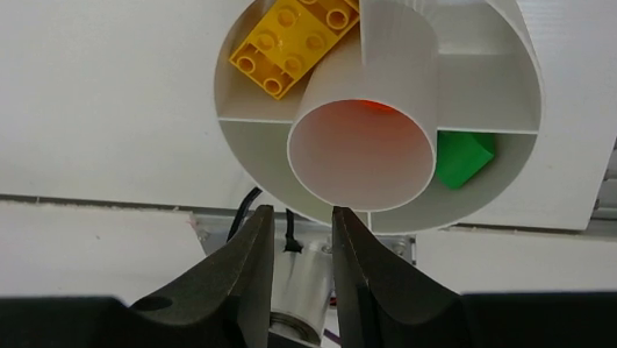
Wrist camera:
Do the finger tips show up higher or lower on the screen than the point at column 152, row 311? The finger tips are higher in the photo.
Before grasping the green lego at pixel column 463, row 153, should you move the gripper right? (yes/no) yes
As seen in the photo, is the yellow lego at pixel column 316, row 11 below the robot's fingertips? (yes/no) No.
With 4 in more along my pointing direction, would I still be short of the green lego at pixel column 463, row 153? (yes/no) no
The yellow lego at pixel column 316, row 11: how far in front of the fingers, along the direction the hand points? 9.2 cm or so.
